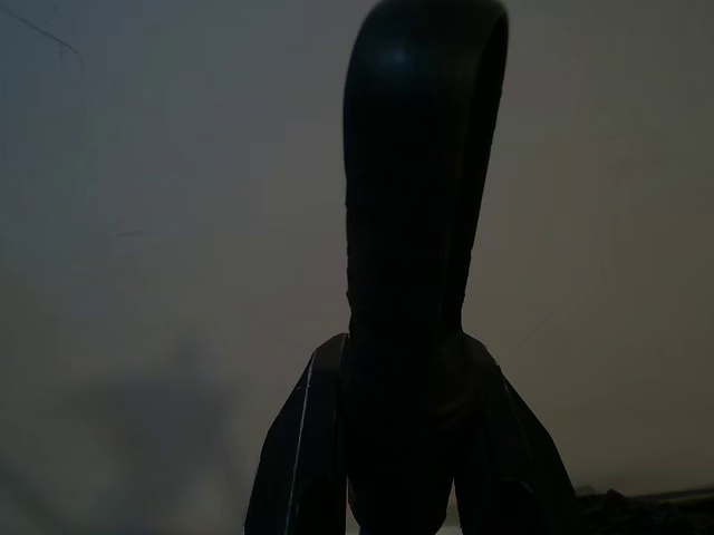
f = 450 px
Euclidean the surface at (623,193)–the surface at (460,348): 29.5 centimetres.
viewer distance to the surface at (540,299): 35.4 centimetres.
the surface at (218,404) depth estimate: 38.0 centimetres.
